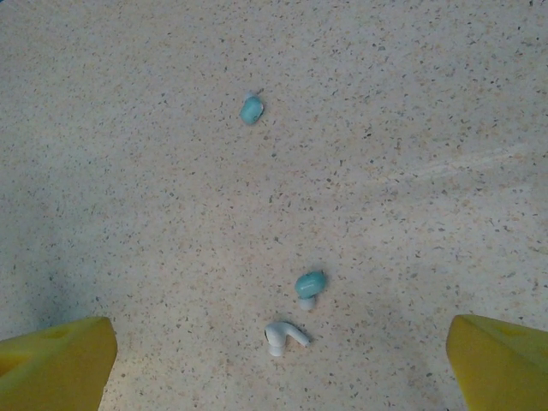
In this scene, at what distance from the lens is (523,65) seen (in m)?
0.21

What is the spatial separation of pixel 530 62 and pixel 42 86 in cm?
50.2

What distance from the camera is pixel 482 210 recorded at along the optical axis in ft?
0.67

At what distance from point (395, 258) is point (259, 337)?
11.3cm

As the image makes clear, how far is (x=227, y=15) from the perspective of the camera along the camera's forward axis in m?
0.32

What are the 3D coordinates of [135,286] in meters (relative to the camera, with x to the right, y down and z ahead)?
(-0.125, 0.069, 0.299)

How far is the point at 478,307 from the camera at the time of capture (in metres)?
0.20

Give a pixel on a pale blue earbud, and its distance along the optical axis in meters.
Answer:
(309, 285), 0.226 meters

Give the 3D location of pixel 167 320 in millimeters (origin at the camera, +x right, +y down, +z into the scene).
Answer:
(-90, 93, 279)

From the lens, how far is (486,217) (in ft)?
0.67

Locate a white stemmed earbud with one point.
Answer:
(282,336)

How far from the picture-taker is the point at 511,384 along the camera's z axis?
2.74 inches

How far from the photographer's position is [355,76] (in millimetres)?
255

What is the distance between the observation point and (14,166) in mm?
407

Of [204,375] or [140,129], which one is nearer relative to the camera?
[204,375]

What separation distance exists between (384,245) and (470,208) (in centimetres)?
5.7

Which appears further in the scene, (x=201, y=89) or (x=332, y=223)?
(x=201, y=89)

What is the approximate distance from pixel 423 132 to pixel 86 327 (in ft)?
0.73

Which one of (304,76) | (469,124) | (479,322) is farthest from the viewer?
(304,76)
